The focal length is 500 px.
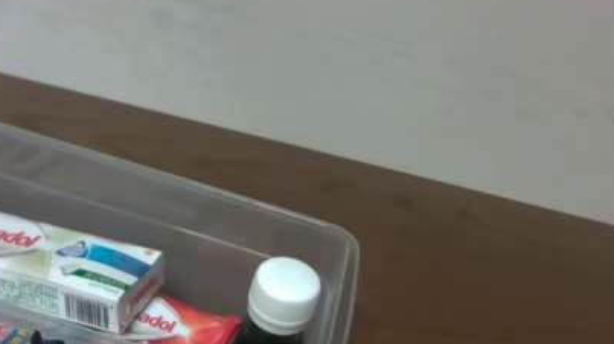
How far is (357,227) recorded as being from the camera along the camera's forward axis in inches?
19.12

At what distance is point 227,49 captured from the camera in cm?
57.7

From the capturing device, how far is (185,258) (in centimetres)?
31.6

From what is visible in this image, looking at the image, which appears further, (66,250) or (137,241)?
(137,241)

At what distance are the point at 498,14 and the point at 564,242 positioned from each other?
0.879 feet

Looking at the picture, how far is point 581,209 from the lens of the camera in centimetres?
62.1

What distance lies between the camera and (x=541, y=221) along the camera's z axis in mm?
596

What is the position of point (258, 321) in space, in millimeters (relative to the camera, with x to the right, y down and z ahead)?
(-22, 68, 220)

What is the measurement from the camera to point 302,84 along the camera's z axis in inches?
23.02

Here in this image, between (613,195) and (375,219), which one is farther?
(613,195)

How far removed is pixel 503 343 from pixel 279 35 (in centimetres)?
39.0

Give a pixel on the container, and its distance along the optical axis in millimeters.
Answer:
(335, 258), 281 millimeters

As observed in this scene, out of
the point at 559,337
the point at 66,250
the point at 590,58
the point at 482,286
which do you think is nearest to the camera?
the point at 66,250

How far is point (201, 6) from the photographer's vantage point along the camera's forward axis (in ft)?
1.840

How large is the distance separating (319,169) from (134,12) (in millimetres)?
273

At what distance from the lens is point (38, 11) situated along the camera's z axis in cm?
58.0

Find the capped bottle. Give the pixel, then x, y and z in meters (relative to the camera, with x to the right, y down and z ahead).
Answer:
(278, 318), at (-0.013, 0.065, 0.215)

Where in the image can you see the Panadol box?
(38, 265)

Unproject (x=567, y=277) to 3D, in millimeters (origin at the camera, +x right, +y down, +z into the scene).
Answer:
(266, 108, 492)

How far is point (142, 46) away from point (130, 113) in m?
0.079
